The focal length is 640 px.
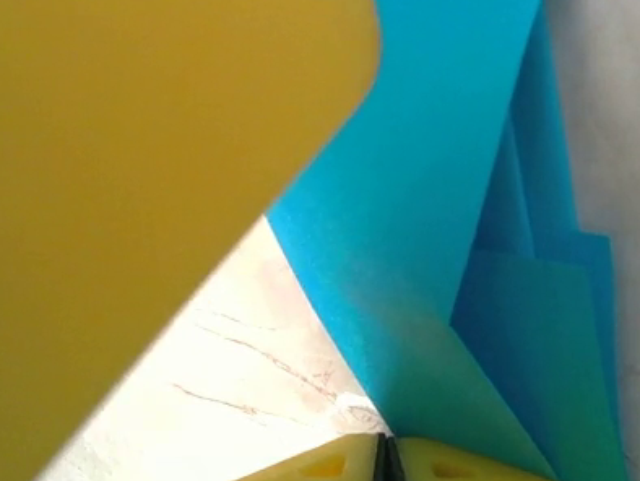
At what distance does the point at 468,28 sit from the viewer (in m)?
0.058

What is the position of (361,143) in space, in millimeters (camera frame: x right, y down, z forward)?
(5, -11, 70)

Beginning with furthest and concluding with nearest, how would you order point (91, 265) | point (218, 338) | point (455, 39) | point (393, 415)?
point (218, 338)
point (393, 415)
point (455, 39)
point (91, 265)

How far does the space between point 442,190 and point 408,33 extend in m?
0.016

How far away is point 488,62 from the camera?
0.189 ft

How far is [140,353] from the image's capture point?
0.029 m

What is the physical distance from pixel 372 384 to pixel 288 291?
0.019 meters

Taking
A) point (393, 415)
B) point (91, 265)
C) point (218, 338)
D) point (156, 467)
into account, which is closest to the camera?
point (91, 265)

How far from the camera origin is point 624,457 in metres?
0.066

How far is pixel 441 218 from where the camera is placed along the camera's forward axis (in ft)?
0.222

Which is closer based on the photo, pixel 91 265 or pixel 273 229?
pixel 91 265

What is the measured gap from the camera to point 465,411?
7.7 centimetres

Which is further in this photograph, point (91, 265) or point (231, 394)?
point (231, 394)

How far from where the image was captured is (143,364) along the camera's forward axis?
0.468 ft

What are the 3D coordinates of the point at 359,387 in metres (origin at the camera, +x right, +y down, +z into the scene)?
(0.006, 0.021, 0.094)

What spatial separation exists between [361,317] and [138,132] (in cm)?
5.9

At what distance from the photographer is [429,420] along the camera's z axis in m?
0.083

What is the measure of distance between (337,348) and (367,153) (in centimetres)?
3.3

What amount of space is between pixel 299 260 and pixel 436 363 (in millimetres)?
24

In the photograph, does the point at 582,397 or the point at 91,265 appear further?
the point at 582,397

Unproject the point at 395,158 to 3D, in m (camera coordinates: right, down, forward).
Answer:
(0.008, -0.009, 0.068)

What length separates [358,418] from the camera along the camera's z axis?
97 mm

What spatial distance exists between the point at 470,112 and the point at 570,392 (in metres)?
0.032
